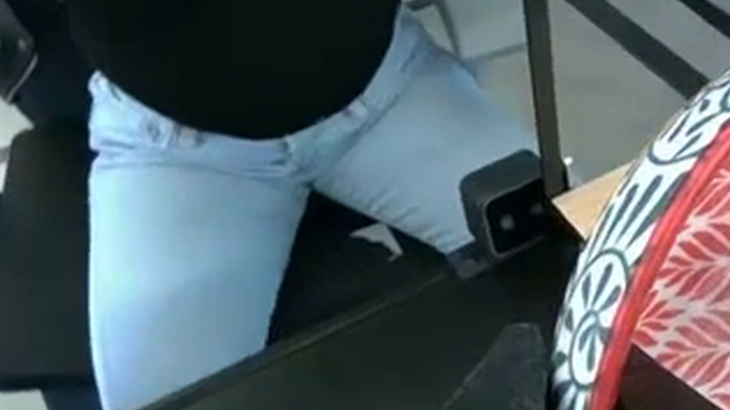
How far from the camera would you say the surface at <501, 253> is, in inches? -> Roughly 16 in from the viewpoint.
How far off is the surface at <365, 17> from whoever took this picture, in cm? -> Approximately 72 cm.
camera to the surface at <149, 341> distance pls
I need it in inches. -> Estimated at 28 in.
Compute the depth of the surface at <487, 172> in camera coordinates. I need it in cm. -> 40 cm or so.
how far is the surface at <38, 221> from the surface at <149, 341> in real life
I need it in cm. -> 26 cm or so.
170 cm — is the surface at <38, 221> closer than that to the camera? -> Yes.
